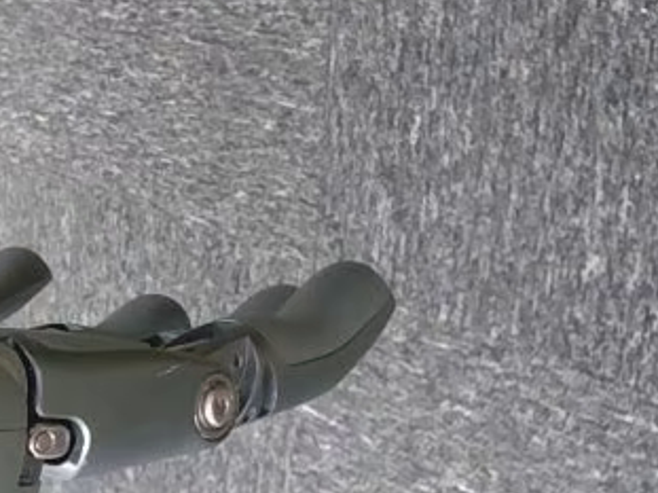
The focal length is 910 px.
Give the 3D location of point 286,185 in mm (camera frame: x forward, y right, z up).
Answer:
(690, -33, 46)

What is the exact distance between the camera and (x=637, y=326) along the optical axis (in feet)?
1.837

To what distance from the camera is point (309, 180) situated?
0.677m

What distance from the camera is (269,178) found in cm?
70.1

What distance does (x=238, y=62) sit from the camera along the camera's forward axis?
0.692m

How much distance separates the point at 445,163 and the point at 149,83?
28.4 centimetres

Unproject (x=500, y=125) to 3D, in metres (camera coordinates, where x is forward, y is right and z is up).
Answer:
(0.579, 0.100, 0.074)

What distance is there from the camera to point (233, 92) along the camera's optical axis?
2.308 ft

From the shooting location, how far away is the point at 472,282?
24.27 inches

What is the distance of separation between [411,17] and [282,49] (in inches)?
4.31

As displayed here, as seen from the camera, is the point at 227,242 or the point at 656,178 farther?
the point at 227,242

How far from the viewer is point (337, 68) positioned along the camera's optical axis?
0.641 meters

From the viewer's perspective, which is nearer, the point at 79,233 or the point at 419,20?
the point at 419,20

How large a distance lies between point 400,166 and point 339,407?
195 mm

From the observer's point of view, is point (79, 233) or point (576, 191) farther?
point (79, 233)

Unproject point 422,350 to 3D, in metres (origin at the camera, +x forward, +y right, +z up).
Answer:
(0.651, 0.058, -0.068)

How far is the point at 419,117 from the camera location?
610 millimetres

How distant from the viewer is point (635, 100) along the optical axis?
530 millimetres

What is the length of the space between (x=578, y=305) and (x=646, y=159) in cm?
9.5

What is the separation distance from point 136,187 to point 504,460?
0.374 meters

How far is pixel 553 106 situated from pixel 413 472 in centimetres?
27.7
